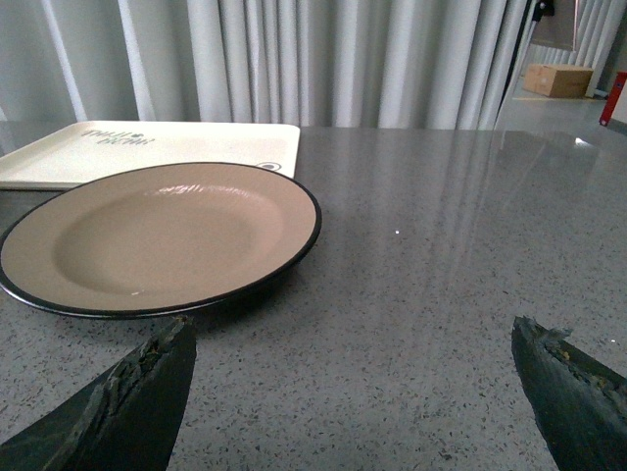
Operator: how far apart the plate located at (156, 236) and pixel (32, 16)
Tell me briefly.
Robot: Approximately 62.3cm.
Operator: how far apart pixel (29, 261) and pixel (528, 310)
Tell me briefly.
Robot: Approximately 34.3cm.
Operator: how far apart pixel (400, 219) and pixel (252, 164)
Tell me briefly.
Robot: Approximately 23.3cm.
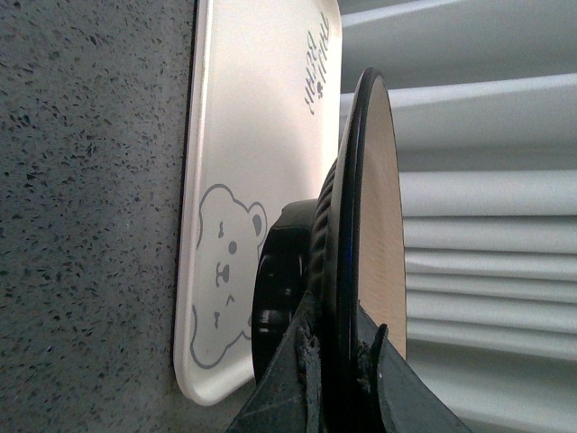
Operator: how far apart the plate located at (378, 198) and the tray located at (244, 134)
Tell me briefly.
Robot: Approximately 10.3cm.
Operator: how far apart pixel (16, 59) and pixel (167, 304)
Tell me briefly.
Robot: Approximately 11.8cm.
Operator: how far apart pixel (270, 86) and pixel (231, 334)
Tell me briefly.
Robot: Approximately 19.2cm.
